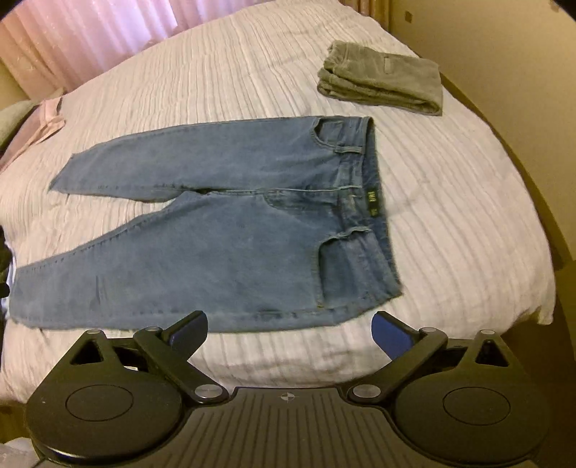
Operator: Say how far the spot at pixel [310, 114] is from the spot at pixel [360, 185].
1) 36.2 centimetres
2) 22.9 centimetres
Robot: 2
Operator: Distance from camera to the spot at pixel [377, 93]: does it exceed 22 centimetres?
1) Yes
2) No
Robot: 1
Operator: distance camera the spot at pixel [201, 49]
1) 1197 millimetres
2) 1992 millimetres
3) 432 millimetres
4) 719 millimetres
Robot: 4
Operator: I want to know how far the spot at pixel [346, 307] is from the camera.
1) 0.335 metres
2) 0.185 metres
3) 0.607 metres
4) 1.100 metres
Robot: 1
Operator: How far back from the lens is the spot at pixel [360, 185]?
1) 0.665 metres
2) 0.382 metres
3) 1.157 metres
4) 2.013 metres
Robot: 2
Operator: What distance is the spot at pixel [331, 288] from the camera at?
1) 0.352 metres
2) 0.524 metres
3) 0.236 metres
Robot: 1
